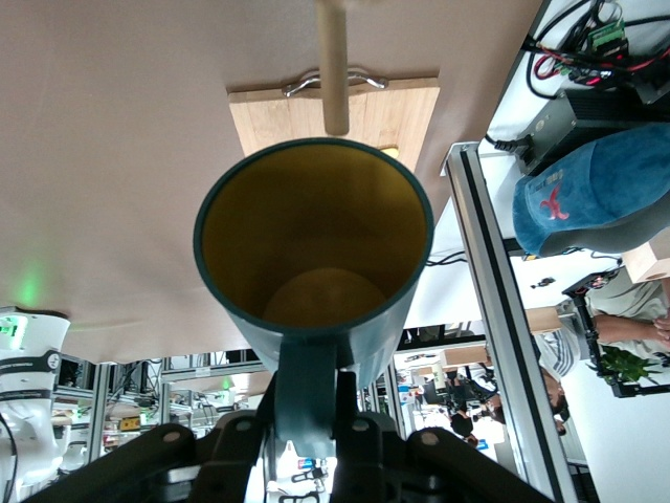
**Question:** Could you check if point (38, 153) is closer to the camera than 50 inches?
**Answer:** Yep

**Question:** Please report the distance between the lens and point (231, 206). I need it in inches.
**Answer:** 6.1 inches

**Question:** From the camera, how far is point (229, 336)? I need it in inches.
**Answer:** 58.4 inches

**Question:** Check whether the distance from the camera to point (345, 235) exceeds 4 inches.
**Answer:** Yep

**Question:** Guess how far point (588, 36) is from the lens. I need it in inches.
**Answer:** 17.3 inches

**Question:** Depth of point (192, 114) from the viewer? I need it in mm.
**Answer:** 475 millimeters

